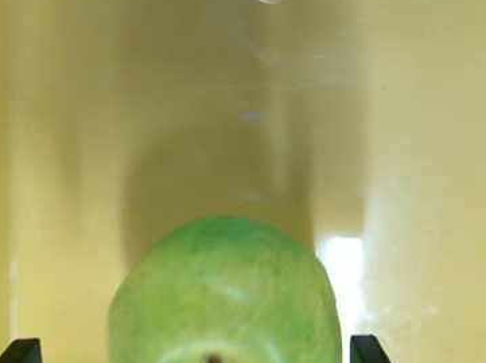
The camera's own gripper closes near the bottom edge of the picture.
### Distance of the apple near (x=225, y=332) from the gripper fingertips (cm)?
2.5 centimetres

